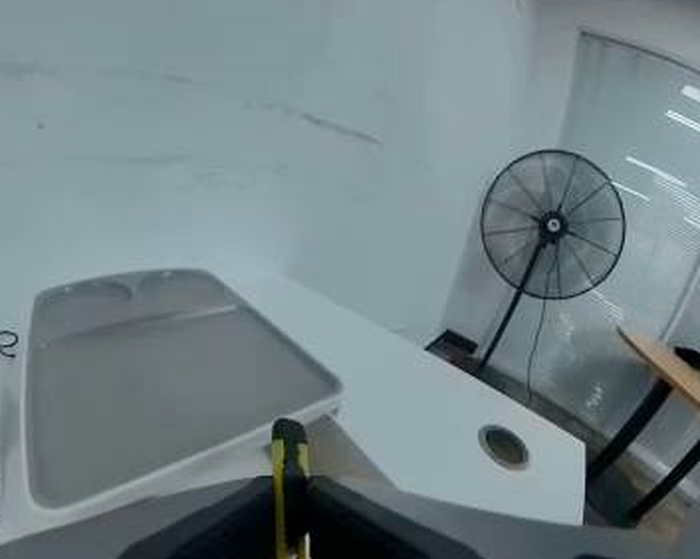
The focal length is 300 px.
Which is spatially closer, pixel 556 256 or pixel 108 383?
pixel 108 383

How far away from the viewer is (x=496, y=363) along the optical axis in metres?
2.19

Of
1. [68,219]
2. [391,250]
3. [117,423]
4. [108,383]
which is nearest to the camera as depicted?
[117,423]

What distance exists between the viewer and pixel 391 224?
952 mm

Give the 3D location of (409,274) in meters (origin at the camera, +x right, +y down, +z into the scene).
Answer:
(0.241, -0.022, 1.238)

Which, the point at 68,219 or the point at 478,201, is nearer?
the point at 68,219

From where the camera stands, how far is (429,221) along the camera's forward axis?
47.26 inches

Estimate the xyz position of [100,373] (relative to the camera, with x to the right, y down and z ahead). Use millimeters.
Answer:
(-161, 57, 145)

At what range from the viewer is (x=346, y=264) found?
81.7 centimetres

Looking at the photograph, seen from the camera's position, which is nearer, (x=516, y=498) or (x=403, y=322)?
(x=516, y=498)

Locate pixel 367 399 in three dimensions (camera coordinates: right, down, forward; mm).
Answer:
(24, 135, 326)

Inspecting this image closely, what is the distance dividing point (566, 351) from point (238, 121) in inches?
94.50

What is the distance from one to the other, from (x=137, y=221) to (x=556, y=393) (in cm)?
264.4

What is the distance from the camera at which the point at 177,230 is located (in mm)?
402

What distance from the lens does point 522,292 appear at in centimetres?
167.4

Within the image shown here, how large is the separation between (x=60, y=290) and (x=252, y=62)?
0.42m

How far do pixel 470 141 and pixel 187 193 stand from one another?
125.7 centimetres

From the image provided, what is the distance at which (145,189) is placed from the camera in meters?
0.34

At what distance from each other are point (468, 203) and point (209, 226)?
1.44m

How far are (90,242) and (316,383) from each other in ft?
1.13

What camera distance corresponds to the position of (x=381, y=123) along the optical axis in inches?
28.57

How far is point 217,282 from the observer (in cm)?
31.6

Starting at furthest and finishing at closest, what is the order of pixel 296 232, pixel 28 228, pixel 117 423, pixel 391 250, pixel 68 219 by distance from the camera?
pixel 391 250, pixel 296 232, pixel 68 219, pixel 28 228, pixel 117 423
